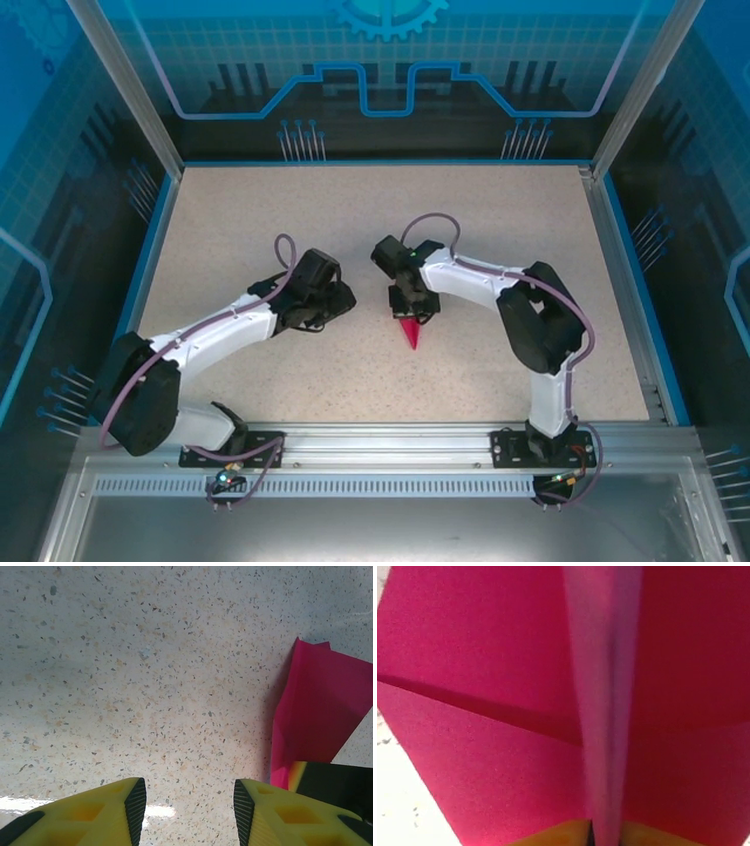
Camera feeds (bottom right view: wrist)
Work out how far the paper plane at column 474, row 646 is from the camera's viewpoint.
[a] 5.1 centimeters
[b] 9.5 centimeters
b

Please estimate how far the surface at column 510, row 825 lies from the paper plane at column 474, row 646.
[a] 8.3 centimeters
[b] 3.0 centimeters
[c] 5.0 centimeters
c

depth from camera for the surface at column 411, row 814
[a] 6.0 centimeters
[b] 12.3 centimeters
b

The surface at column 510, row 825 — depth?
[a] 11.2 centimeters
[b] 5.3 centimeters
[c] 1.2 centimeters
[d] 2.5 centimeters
a

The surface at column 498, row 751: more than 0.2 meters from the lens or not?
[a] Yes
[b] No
b

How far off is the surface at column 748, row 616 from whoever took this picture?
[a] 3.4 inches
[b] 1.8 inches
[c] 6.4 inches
a

